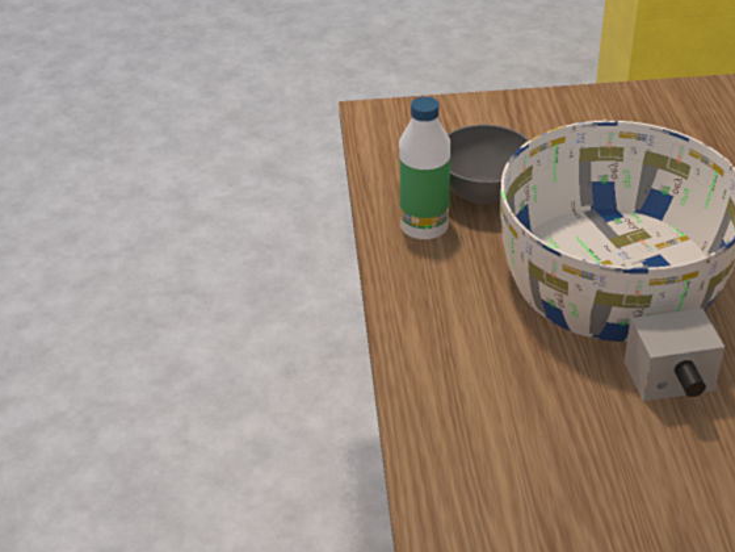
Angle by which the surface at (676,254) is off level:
0 deg
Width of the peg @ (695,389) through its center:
2cm
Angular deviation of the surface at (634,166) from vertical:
8 deg
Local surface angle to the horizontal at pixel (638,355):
90 deg
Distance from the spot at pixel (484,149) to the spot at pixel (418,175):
17cm
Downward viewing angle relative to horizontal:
41 deg
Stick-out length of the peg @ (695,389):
3cm
